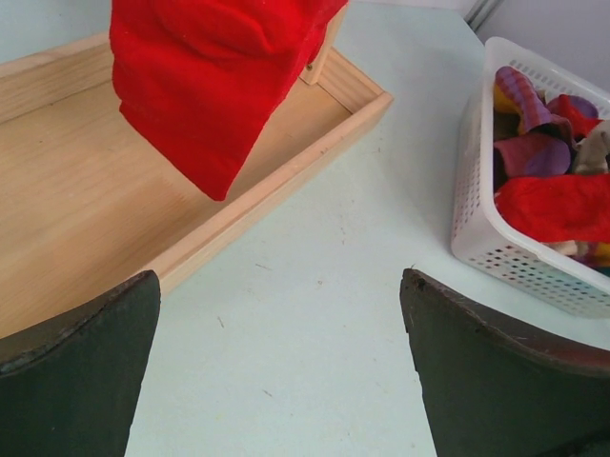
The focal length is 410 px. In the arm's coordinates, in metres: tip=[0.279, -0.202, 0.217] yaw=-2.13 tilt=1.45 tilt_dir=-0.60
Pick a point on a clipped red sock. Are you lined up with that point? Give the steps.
Clipped red sock: pixel (213, 56)
Going straight down, the gripper lands at: (198, 389)
Offset right in the image ≈ -0.036 m (measured parallel to the ground, though from here the point appears right of the landing spot)
Offset up in the image ≈ 0.092 m
Image right, in the arm's axes = (cos(yaw), sin(yaw)) = (cos(-2.13), sin(-2.13)) = (-0.531, -0.848)
Image up, in the arm's axes = (-sin(yaw), cos(yaw)) = (0.848, -0.531)
Move = offset right × image right + offset up × image up = -0.036 × (-0.531, -0.848) + 0.092 × (0.848, -0.531) = (0.097, -0.018) m
Goal = tip + move = (0.279, -0.202) + (0.097, -0.018) = (0.376, -0.220) m
Length of the move = √(0.097² + (-0.018)²) = 0.099 m
Lined up (within 0.02 m)? 0.099 ≥ 0.02, so no
